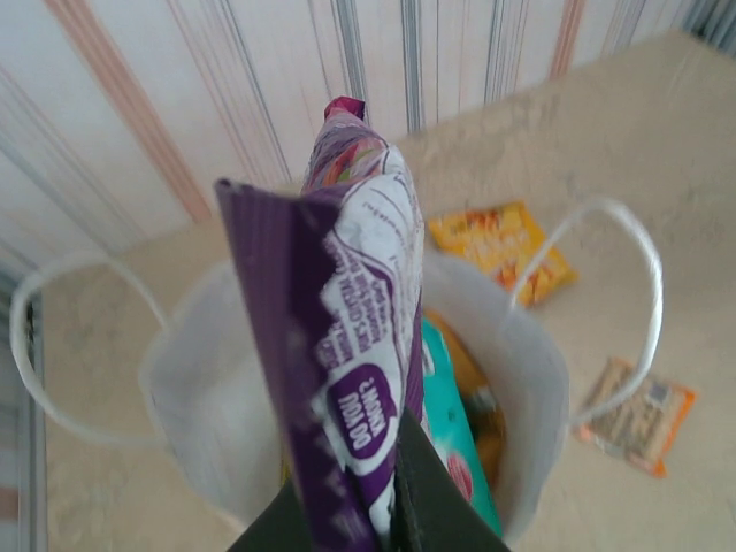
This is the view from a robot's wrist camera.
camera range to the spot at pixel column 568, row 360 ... 19 inches
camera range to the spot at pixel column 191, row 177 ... 24 inches
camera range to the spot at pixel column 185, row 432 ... 11 inches
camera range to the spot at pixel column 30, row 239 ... 23 inches
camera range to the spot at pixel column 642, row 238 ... 21 inches
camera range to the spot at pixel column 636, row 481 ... 16 inches
